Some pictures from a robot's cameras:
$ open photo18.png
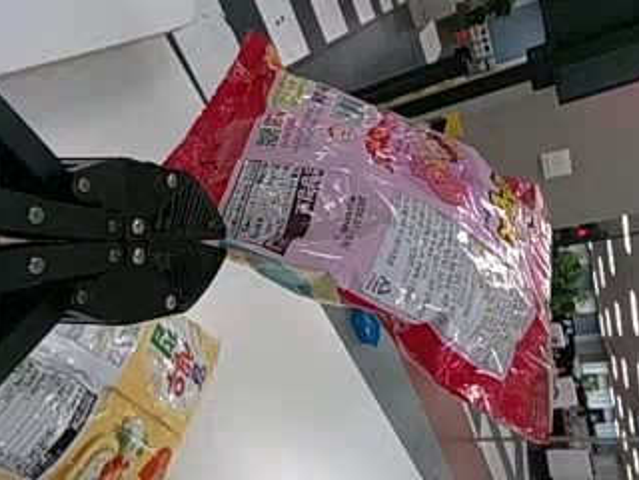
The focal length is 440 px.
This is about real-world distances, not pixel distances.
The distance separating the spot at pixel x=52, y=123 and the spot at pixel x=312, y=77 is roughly 93 in.
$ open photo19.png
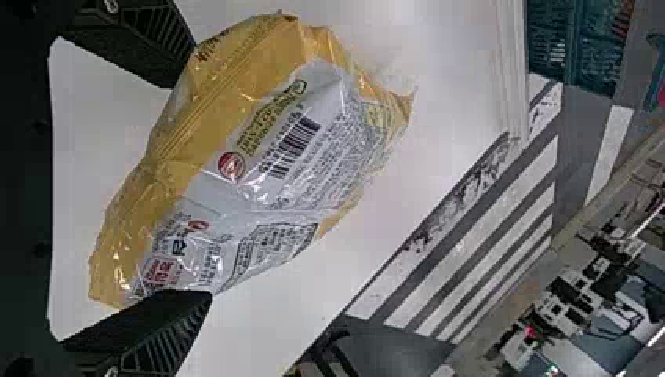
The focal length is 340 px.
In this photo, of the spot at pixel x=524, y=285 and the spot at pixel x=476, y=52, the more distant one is the spot at pixel x=524, y=285.
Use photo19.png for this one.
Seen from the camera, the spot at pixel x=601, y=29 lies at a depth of 14 in.
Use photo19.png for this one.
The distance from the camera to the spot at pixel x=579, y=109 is 115 in.
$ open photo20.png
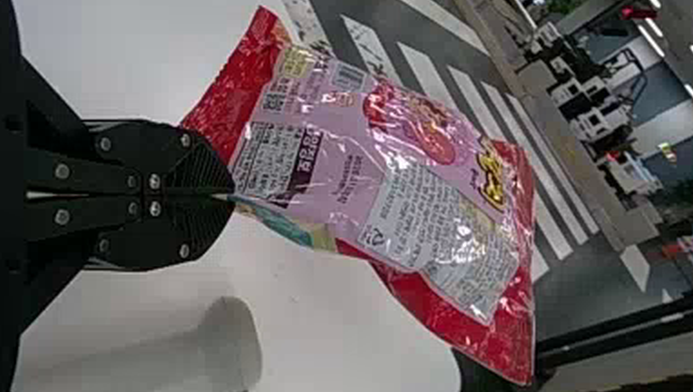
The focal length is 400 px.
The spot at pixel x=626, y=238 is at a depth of 210 in.
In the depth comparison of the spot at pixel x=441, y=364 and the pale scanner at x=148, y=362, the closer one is the pale scanner at x=148, y=362.
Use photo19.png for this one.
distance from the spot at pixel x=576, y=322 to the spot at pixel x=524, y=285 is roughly 127 in
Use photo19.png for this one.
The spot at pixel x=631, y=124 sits 170 in from the camera.
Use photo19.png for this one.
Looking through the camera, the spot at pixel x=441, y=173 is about 20 in away.
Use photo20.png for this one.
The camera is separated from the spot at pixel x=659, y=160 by 429 in.
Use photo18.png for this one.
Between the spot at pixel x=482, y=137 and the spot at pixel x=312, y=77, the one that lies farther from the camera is the spot at pixel x=312, y=77.
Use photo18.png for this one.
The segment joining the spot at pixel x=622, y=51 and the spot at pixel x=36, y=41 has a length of 48 in.
